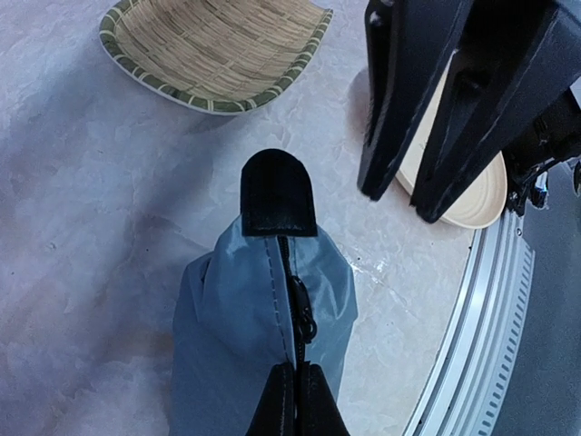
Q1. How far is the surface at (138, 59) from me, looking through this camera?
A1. The estimated depth of the surface at (138, 59) from the camera is 8 in.

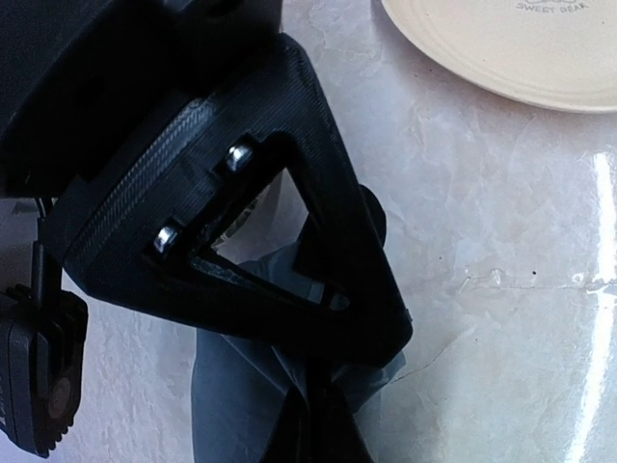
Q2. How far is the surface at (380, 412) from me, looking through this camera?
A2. The estimated depth of the surface at (380, 412) from the camera is 6 in.

